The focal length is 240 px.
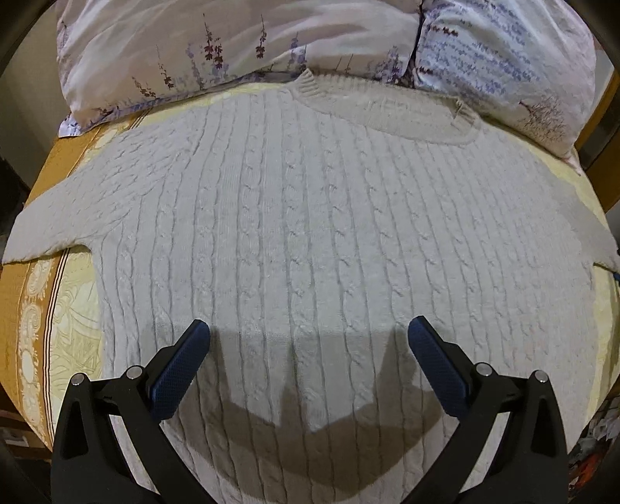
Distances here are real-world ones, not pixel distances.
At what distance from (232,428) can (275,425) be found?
0.074 feet

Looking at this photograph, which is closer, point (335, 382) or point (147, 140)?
point (335, 382)

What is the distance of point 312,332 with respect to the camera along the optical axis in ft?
0.383

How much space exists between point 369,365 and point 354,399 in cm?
2.0

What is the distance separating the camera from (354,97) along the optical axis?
20.8 cm

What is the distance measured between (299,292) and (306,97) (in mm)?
192

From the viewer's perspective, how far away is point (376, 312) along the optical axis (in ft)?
0.400

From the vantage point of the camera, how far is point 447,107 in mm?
214

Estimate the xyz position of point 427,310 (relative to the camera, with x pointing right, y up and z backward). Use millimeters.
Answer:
(67, -34, -123)

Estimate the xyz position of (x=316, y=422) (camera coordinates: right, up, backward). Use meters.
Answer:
(0.003, -0.085, -0.097)

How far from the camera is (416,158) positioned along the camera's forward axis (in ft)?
0.574

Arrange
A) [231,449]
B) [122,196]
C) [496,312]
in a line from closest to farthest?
[231,449]
[496,312]
[122,196]

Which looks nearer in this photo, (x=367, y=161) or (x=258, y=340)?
(x=258, y=340)

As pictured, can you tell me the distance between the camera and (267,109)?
7.60 inches

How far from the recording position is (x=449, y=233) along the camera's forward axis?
146 mm

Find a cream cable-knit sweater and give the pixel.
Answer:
(310, 233)

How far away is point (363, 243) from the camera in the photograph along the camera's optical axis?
139mm

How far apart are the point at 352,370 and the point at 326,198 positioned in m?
0.105
